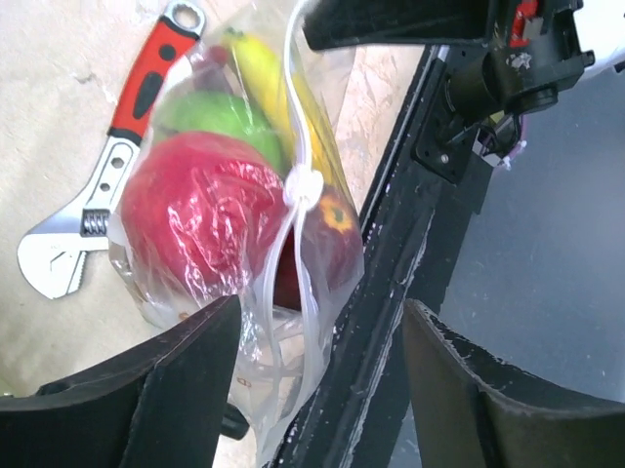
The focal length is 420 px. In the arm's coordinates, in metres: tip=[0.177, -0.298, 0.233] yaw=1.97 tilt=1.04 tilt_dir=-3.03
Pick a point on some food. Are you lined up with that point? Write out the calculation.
Food: pixel (202, 204)
Spot straight below the gripper: (292, 302)
Error right in the picture ≈ -0.037 m
Error up in the picture ≈ 0.038 m
Picture right, in the arm's axes = (cos(yaw), sin(yaw)) = (cos(1.97), sin(1.97)) = (-0.389, 0.921)
Picture up, in the arm's axes = (-sin(yaw), cos(yaw)) = (-0.921, -0.389)
Move = error right × picture right + error up × picture up = -0.037 × (-0.389, 0.921) + 0.038 × (-0.921, -0.389) = (-0.021, -0.049) m
Target = tip + move = (0.177, -0.298) + (-0.021, -0.049) = (0.156, -0.347) m
Length of the move = √((-0.021)² + (-0.049)²) = 0.053 m
Lined up (within 0.02 m)? 0.053 ≥ 0.02, so no
